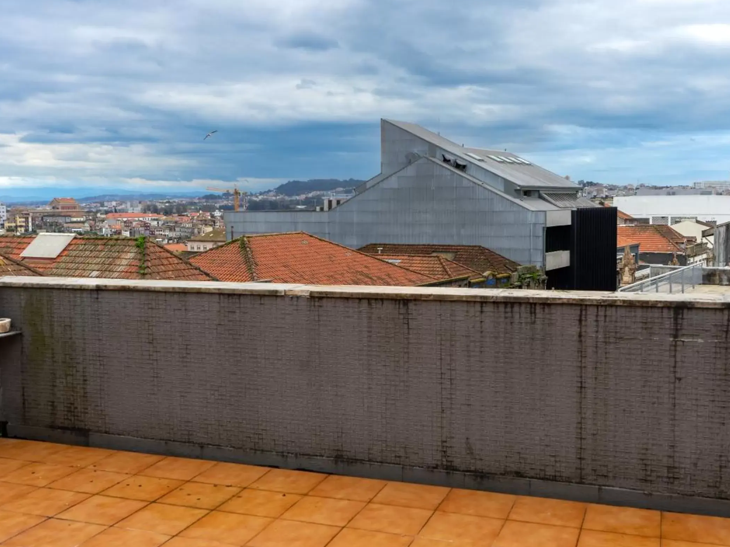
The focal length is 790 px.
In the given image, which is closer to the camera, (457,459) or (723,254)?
(457,459)

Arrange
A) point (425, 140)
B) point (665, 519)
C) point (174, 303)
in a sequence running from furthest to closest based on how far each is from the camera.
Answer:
point (425, 140) → point (174, 303) → point (665, 519)

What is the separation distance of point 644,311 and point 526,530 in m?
1.86

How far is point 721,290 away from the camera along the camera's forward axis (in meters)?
15.2

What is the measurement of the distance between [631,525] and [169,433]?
4.23 meters

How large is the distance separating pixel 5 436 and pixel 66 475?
1.62 metres

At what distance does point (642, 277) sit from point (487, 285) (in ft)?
29.8

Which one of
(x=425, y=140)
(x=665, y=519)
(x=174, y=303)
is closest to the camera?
(x=665, y=519)

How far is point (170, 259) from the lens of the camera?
15.9m

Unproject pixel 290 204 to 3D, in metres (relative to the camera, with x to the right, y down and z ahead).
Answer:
(-6.51, -6.02, 68.86)

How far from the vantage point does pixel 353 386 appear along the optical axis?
690cm

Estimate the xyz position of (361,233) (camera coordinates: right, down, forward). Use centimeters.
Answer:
(-19, -223, 4327)

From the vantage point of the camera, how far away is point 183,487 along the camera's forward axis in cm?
681

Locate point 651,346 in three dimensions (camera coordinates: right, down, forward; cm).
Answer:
(218, 56, 602)

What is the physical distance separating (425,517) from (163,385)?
2.93 metres

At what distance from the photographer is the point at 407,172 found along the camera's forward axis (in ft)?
136

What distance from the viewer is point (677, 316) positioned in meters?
5.94

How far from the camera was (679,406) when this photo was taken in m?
5.98

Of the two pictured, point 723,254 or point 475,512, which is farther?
point 723,254

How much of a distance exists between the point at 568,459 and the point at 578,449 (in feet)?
0.39

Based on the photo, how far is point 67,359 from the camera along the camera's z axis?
26.3 ft

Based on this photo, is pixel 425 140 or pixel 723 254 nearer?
pixel 723 254

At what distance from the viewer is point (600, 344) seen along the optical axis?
6141 mm
